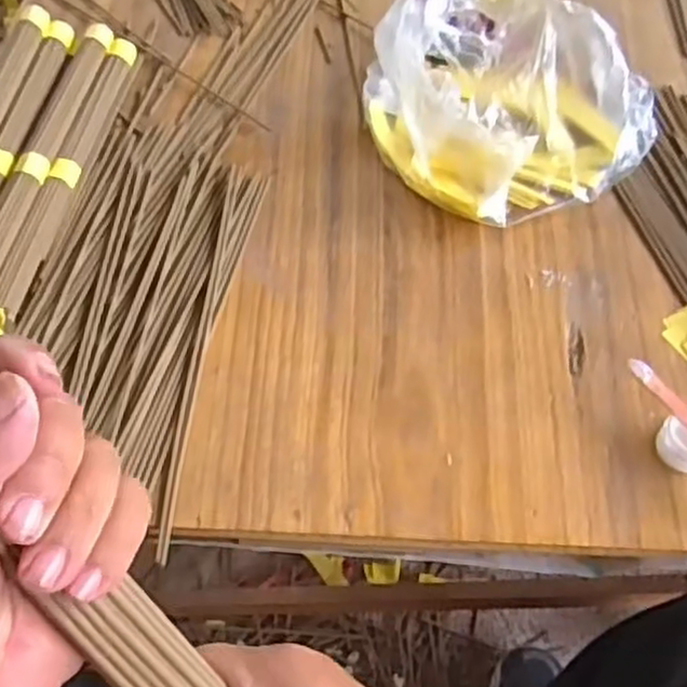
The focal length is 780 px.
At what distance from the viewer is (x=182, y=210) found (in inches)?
23.59

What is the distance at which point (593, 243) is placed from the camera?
593 mm

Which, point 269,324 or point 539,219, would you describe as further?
point 539,219

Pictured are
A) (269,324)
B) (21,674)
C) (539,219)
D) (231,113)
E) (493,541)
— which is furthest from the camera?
(231,113)

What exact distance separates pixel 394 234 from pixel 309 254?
6.8 centimetres

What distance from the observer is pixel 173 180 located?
61.6 centimetres

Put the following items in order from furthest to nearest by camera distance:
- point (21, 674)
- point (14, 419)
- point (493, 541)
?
point (493, 541)
point (21, 674)
point (14, 419)

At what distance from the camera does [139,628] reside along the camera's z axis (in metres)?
0.239

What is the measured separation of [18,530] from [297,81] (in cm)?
56.3

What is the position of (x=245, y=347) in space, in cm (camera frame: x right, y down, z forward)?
(-6.7, 0.3, 54.0)

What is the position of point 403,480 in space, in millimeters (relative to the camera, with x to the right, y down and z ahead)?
(38, 86, 485)

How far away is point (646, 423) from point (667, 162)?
0.810 ft

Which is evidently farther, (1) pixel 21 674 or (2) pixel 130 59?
(2) pixel 130 59

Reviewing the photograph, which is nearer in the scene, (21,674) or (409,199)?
(21,674)

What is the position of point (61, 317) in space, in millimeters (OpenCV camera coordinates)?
(-193, -18, 539)

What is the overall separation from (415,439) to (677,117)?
38.9 cm

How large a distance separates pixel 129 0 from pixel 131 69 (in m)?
0.123

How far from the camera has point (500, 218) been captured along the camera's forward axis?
1.923 ft

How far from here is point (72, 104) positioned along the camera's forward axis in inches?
25.40

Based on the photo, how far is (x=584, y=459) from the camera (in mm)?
491

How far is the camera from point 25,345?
0.734ft

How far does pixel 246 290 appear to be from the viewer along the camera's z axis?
566 mm

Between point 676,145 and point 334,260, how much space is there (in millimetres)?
308
